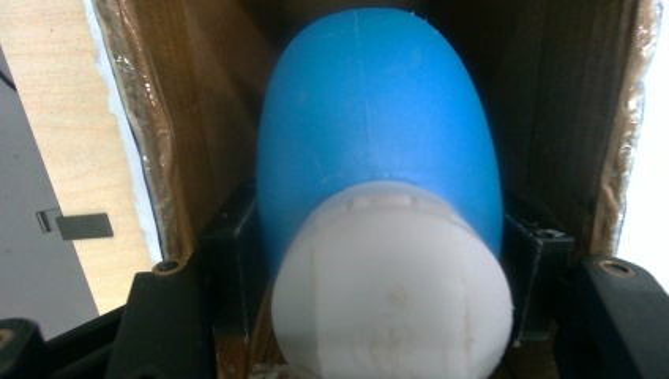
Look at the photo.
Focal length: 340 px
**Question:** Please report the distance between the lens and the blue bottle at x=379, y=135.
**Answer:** I'd estimate 72 millimetres.

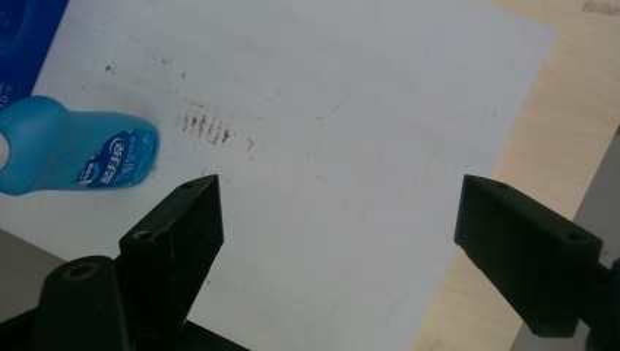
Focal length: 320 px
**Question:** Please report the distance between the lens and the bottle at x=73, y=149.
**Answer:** I'd estimate 276 millimetres.

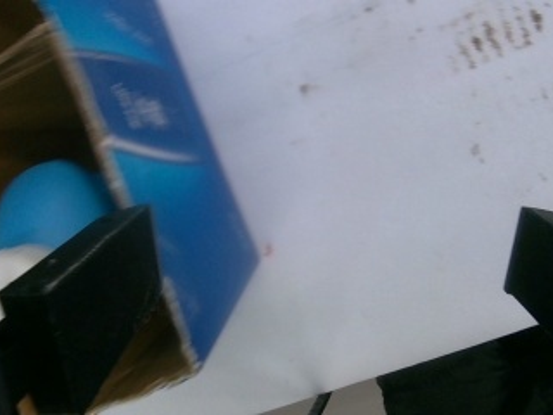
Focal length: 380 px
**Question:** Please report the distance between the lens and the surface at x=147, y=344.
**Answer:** I'd estimate 226 millimetres.

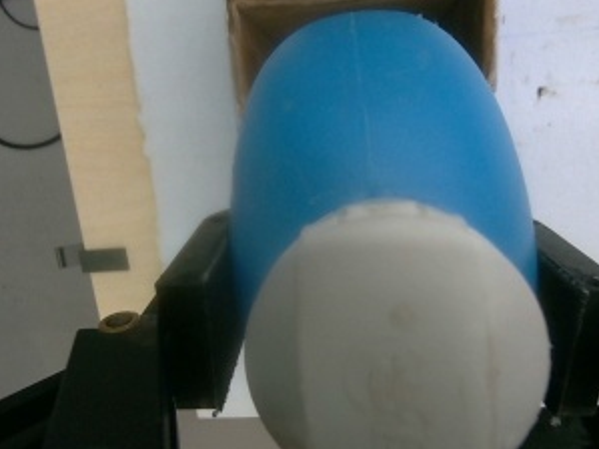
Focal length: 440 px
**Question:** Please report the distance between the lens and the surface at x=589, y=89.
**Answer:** I'd estimate 301 millimetres.

